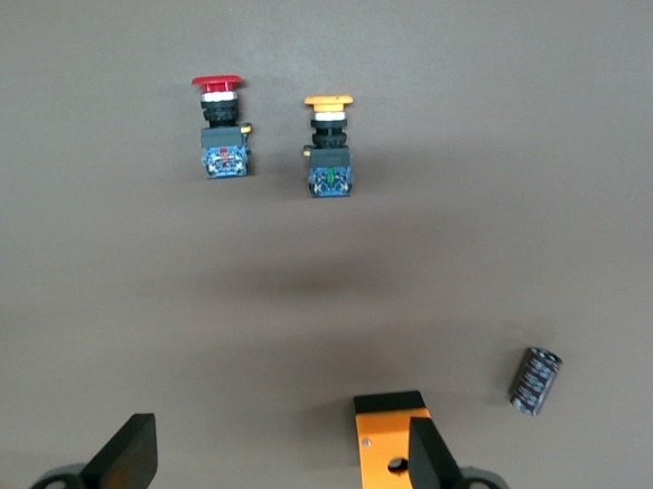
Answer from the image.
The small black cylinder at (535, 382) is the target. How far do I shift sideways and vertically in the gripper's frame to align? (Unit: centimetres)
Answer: To center the small black cylinder at (535, 382) on the tool axis, the gripper moves 23.1 cm right and 8.0 cm down.
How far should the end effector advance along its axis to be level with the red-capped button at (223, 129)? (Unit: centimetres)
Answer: Depth-wise, along the approach, the red-capped button at (223, 129) lies in front of the fingers by 19.8 cm.
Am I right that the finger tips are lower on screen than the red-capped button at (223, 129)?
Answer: Yes.
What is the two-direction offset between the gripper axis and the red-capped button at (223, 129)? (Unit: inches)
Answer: In the end effector's frame, pointing the fingers straight at the red-capped button at (223, 129) calls for a shift of 2.4 in left and 5.9 in up.
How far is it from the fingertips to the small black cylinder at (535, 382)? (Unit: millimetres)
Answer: The separation between the fingertips and the small black cylinder at (535, 382) measures 350 mm.
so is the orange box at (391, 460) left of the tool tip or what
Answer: No.
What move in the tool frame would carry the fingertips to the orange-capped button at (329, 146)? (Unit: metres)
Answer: The hand-frame displacement from the fingertips to the orange-capped button at (329, 146) is 0.024 m right, 0.138 m up and 0.203 m forward.
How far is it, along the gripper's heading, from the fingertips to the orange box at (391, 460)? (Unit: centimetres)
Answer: The fingertips would come level with the orange box at (391, 460) after a forward move of 22.6 cm.
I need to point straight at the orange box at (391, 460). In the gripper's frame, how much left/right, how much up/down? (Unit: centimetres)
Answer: The in-plane displacement from the gripper axis to the orange box at (391, 460) amounts to 8.5 cm right and 14.7 cm down.
